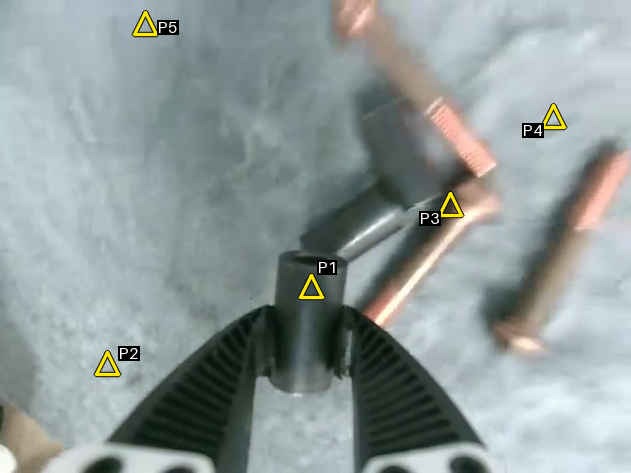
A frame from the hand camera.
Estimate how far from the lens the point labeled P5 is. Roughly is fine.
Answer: About 16 cm.
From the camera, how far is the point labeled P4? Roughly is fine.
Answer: About 15 cm.
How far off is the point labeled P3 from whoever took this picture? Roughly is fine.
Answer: About 15 cm.
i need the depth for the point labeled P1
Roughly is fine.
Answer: About 12 cm.
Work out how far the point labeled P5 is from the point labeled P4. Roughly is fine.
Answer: About 15 cm.
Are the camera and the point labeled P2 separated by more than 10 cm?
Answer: Yes.
